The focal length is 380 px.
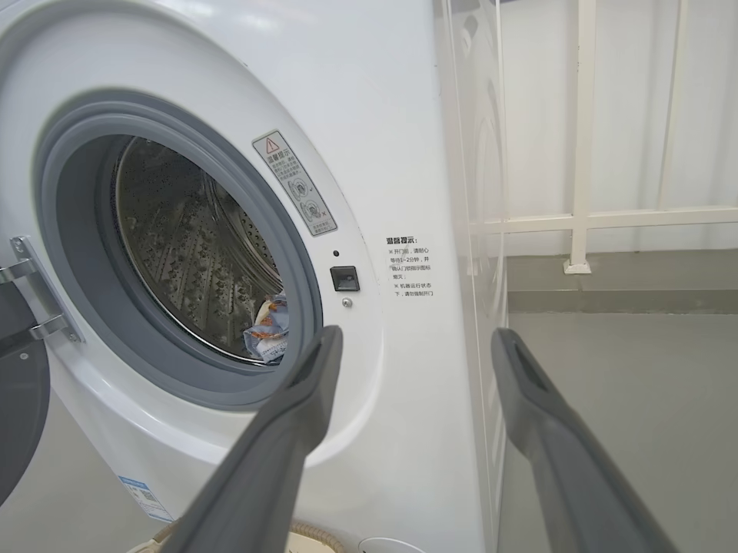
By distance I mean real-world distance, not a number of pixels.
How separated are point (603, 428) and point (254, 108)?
72.7cm

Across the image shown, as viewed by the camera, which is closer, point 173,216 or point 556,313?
point 173,216

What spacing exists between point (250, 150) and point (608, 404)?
0.750 meters

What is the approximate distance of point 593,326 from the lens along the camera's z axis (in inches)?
35.68

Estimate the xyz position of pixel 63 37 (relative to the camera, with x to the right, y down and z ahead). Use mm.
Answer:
(-237, -186, 297)

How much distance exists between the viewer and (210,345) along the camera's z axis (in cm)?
53.2

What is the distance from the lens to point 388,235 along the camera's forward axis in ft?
0.845

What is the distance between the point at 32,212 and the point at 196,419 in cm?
29.0

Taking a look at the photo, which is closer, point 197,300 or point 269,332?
point 269,332

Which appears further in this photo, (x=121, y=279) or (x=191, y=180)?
(x=191, y=180)

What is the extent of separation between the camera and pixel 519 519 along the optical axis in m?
0.504

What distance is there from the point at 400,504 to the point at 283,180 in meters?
0.330

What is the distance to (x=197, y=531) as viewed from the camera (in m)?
0.054

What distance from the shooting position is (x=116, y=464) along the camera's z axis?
59.0 centimetres

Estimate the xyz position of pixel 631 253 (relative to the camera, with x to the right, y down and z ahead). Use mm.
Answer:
(788, -70, 1042)

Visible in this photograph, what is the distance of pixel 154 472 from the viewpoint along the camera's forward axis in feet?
1.803

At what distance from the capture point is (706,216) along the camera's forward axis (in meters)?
0.814

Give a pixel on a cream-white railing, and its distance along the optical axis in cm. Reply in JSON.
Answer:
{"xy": [583, 154], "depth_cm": 82.9}
